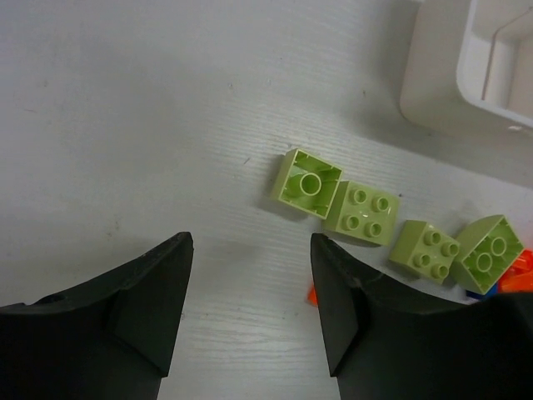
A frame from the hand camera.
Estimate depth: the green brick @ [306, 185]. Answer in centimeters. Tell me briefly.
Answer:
The green brick @ [306, 185] appears at a camera distance of 18.9 cm.
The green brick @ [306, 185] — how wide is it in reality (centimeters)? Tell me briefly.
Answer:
The width across the green brick @ [306, 185] works out to 3.3 cm.
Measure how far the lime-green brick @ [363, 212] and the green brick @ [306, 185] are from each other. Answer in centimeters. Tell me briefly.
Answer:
Measured in 3D, the distance from the lime-green brick @ [363, 212] to the green brick @ [306, 185] is 3.9 cm.
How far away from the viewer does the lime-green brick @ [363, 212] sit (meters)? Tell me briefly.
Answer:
The depth of the lime-green brick @ [363, 212] is 0.195 m.
